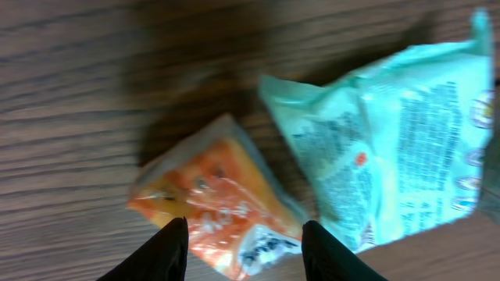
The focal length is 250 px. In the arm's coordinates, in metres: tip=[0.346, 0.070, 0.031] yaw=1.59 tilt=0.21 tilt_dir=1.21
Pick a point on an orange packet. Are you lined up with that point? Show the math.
Orange packet: at (208, 183)
Spot straight below the gripper: (241, 208)
Gap right in the picture: about -0.013 m
Gap up in the picture: about 0.012 m
Picture right, in the arm's axes = (cos(yaw), sin(yaw)) = (cos(1.59), sin(1.59)) = (-0.019, 1.000)
Picture up, in the arm's axes = (-sin(yaw), cos(yaw)) = (-1.000, -0.019)
Move = gap right * picture right + gap up * picture up = -0.013 * (-0.019, 1.000) + 0.012 * (-1.000, -0.019) = (-0.012, -0.013) m
Goal = tip + move = (0.346, 0.070) + (-0.012, -0.013) = (0.334, 0.057) m
Length of the move = sqrt((-0.012)^2 + (-0.013)^2) = 0.018 m
Lined up (within 0.02 m)? 0.018 < 0.02, so yes
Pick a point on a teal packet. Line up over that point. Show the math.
Teal packet: at (386, 129)
Spot straight below the gripper: (241, 208)
Gap right in the picture: about 0.056 m
Gap up in the picture: about 0.034 m
Picture right, in the arm's axes = (cos(yaw), sin(yaw)) = (cos(1.59), sin(1.59)) = (-0.019, 1.000)
Picture up, in the arm's axes = (-sin(yaw), cos(yaw)) = (-1.000, -0.019)
Move = gap right * picture right + gap up * picture up = 0.056 * (-0.019, 1.000) + 0.034 * (-1.000, -0.019) = (-0.035, 0.055) m
Goal = tip + move = (0.346, 0.070) + (-0.035, 0.055) = (0.311, 0.125) m
Length of the move = sqrt((-0.035)^2 + 0.055^2) = 0.065 m
Already lined up (within 0.02 m)? 0.065 >= 0.02, so no
